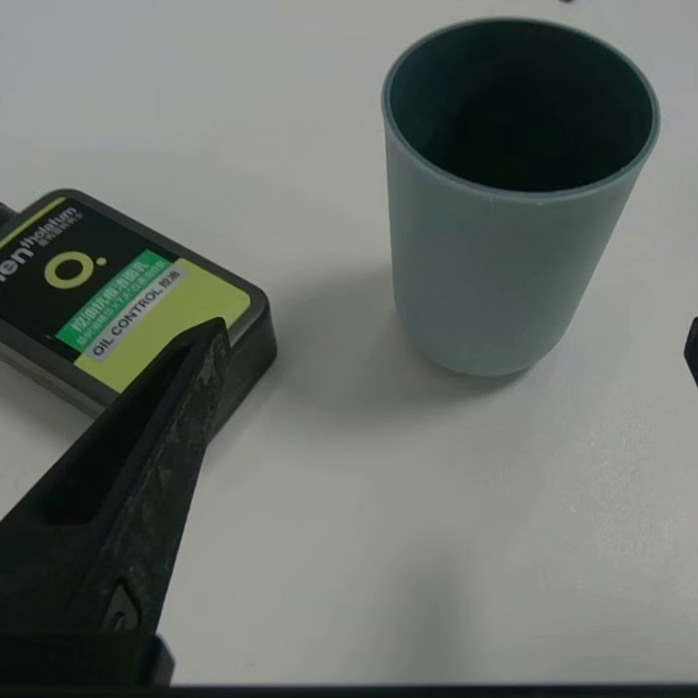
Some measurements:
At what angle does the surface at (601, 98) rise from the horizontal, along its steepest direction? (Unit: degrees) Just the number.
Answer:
90
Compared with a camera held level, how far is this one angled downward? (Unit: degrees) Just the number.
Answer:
60
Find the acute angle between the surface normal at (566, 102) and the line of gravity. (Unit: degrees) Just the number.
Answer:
86
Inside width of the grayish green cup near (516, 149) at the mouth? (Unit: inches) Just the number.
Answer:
2.9
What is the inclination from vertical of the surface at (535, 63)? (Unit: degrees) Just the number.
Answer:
5
